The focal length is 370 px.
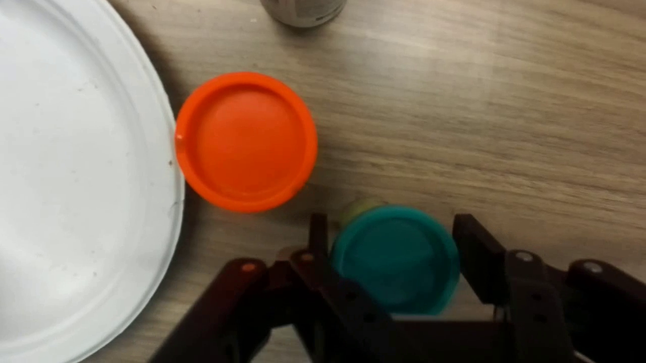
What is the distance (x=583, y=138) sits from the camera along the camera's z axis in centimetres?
19.2

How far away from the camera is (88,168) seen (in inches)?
7.29

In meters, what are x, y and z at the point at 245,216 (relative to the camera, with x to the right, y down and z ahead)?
(-0.042, 0.017, 0.194)

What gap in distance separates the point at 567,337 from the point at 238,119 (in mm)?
115

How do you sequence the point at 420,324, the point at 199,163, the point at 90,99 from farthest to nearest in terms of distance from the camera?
the point at 90,99, the point at 199,163, the point at 420,324

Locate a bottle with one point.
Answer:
(304, 8)

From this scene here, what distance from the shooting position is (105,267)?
0.191 metres

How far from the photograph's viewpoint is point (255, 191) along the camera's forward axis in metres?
0.140

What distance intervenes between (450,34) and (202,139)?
0.130m

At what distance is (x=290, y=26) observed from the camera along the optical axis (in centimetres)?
18.0

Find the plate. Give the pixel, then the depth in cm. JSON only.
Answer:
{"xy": [85, 202], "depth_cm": 18.8}

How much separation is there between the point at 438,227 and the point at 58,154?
0.183 meters

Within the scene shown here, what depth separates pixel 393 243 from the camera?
0.146m

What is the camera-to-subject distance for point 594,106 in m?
0.190

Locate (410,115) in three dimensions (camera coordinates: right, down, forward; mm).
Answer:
(43, -34, 188)

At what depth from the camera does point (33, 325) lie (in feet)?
0.621

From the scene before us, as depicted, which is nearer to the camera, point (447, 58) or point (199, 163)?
point (199, 163)

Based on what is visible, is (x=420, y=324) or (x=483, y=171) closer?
(x=420, y=324)

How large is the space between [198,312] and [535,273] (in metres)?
0.099
